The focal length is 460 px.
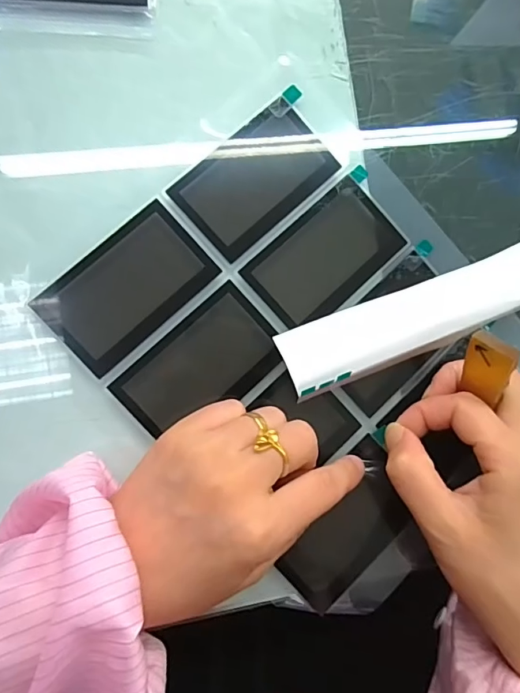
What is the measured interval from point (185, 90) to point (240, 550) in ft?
0.768

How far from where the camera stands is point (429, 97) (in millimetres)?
266

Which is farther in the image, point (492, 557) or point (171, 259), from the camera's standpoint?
point (171, 259)

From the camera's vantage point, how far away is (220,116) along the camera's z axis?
0.249 m

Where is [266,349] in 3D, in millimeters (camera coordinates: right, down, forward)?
(4, 1, 249)

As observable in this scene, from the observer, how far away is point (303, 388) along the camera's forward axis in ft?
0.762

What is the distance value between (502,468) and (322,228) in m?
0.150

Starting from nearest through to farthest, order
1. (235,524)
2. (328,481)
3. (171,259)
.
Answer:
(235,524)
(328,481)
(171,259)

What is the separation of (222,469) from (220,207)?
0.138m

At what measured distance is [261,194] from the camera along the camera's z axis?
0.250m

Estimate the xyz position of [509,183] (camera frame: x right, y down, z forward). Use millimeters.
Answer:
(151, -99, 268)

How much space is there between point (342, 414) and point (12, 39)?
0.268 meters

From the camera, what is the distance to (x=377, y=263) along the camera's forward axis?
0.259m

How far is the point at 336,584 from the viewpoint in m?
0.254

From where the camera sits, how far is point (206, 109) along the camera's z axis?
249mm

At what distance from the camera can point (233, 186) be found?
9.82 inches

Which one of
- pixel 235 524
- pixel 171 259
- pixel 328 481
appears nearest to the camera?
pixel 235 524

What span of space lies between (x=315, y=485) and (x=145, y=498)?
0.075 metres

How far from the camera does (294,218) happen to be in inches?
10.00

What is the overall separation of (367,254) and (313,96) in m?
0.097

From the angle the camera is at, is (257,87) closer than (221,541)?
No

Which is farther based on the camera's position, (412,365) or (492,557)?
(412,365)

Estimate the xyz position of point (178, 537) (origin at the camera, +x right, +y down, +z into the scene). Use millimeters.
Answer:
(-33, 78, 194)
